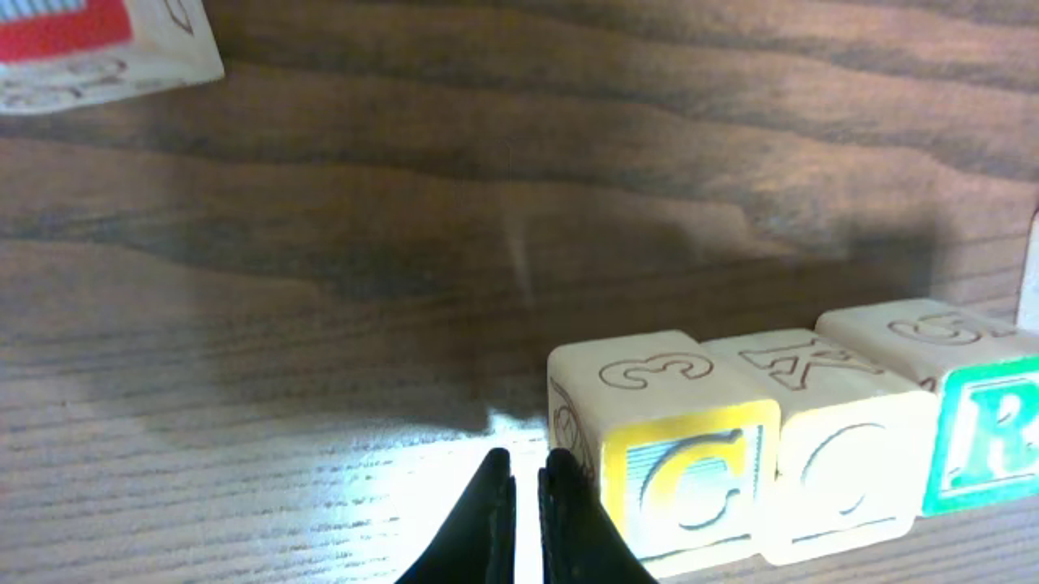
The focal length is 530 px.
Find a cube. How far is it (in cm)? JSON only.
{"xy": [953, 349], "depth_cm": 9.3}
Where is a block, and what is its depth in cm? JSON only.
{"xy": [861, 414], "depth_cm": 8.4}
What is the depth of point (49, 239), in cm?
8.0
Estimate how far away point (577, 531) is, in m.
0.065
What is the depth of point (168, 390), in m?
0.090
